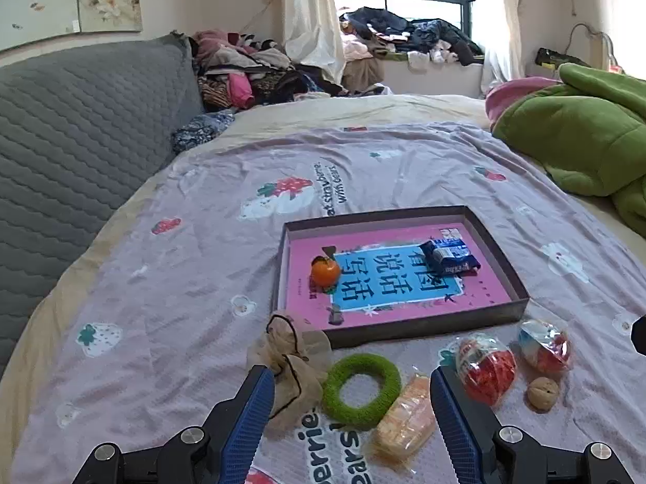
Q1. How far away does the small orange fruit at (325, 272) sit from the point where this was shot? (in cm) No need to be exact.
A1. The camera is 41 cm from the small orange fruit at (325, 272).

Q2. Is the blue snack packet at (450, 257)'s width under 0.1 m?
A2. Yes

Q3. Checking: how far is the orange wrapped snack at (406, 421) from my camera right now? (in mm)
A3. Approximately 246 mm.

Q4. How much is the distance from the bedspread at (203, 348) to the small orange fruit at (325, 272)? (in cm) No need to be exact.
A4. About 18 cm apart.

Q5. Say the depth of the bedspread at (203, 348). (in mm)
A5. Depth: 344 mm.

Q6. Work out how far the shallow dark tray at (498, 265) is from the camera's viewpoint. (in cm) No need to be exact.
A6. Around 41 cm.

